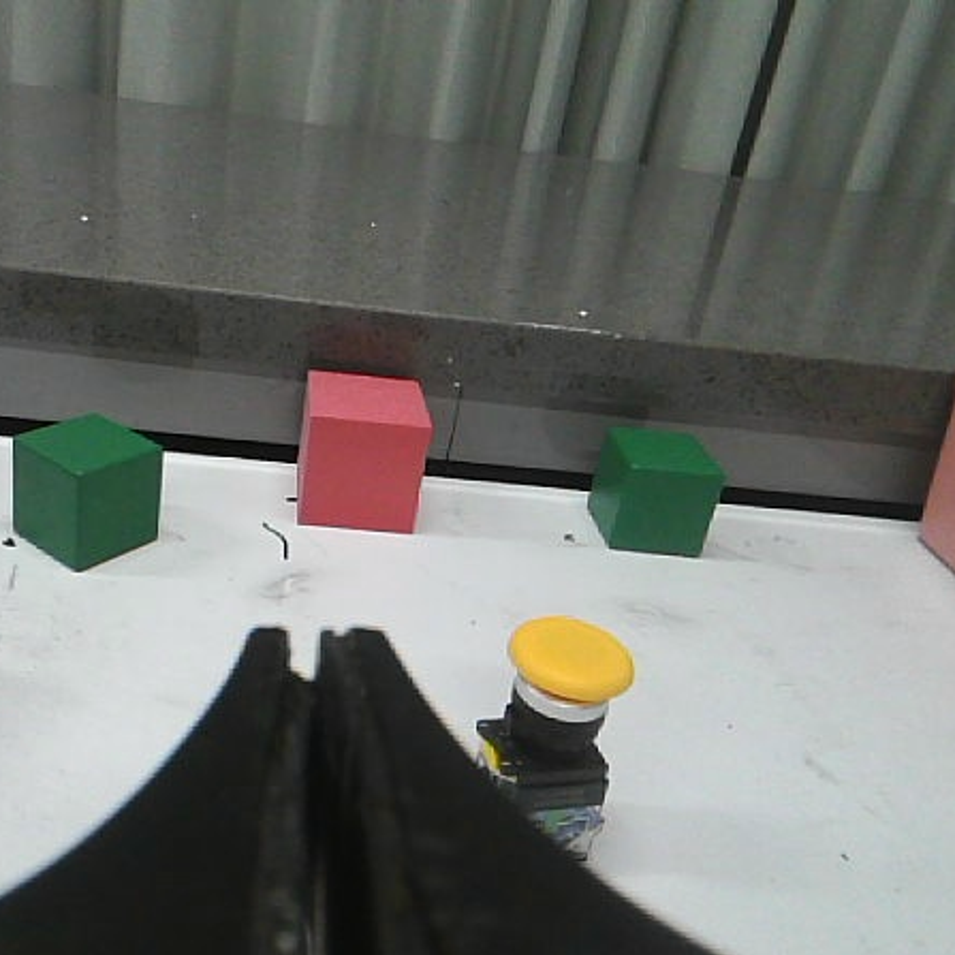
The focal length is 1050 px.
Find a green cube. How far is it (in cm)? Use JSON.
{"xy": [86, 475], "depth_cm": 44.8}
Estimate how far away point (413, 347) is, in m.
0.562
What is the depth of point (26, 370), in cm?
56.8
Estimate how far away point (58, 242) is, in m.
0.587
